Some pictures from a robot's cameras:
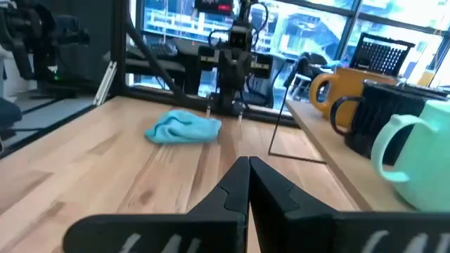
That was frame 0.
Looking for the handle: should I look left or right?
right
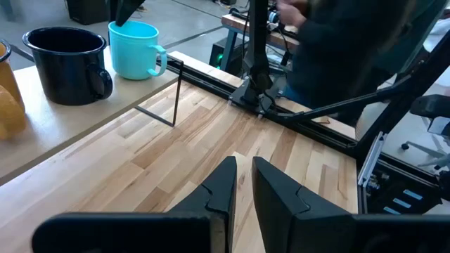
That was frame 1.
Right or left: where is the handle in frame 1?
left
